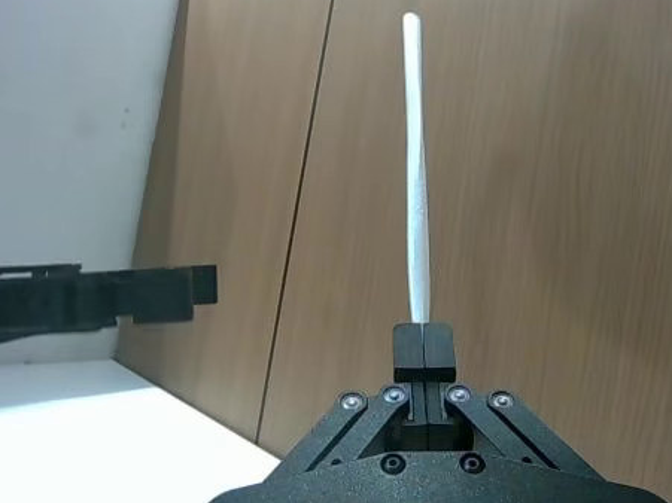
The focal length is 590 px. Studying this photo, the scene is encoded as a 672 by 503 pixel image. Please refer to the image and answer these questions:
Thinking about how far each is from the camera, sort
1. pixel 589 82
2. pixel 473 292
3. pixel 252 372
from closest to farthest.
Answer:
pixel 589 82
pixel 473 292
pixel 252 372

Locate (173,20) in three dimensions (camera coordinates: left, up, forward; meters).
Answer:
(0.268, 0.384, 0.968)

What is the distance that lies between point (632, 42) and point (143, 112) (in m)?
0.765

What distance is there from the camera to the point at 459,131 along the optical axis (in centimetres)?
56.5

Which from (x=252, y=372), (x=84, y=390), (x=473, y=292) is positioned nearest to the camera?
(x=473, y=292)

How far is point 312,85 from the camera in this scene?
731 millimetres

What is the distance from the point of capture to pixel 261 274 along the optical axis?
78.0 cm

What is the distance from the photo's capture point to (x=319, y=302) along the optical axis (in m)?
0.698

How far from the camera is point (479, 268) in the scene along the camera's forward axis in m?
0.542

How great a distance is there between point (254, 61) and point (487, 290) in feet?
1.617

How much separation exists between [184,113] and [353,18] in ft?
1.254

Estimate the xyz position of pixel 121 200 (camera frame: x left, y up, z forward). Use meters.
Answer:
(0.348, 0.085, 0.983)

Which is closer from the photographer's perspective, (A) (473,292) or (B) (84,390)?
(A) (473,292)

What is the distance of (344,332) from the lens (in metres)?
0.664

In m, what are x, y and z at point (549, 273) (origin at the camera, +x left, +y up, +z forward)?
(-0.182, -0.018, 0.491)

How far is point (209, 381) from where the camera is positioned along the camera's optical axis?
0.850 metres

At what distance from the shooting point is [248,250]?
805 mm

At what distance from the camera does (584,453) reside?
0.463 metres

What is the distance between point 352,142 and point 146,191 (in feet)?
1.578

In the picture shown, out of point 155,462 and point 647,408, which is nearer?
point 647,408

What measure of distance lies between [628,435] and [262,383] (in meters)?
0.452

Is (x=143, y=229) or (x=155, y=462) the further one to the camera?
(x=143, y=229)

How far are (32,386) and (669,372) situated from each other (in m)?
0.796
